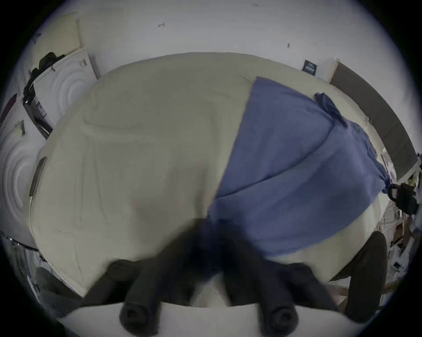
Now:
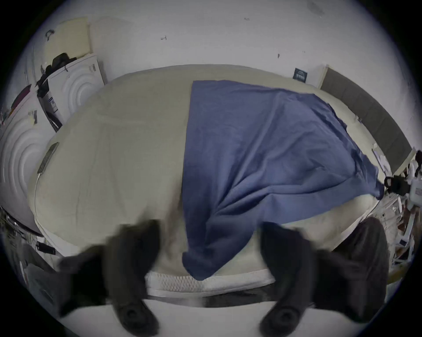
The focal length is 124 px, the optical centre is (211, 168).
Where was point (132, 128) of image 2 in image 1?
[124, 150]
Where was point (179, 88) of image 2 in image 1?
[183, 83]
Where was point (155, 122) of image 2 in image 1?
[154, 141]
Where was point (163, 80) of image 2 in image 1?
[162, 72]
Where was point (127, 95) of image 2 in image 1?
[119, 93]
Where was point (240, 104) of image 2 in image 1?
[265, 109]
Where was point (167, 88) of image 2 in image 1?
[167, 83]
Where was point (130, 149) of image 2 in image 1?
[124, 187]
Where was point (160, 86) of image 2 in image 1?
[158, 80]
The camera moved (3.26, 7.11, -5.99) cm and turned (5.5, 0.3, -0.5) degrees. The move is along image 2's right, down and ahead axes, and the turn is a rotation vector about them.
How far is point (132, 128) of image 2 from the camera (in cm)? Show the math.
In image 1: (124, 150)
Lens distortion: too large to triangulate
Depth ≈ 22.2 cm
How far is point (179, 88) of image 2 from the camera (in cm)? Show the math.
In image 1: (183, 83)
Lens distortion: too large to triangulate
Depth ≈ 34.8 cm
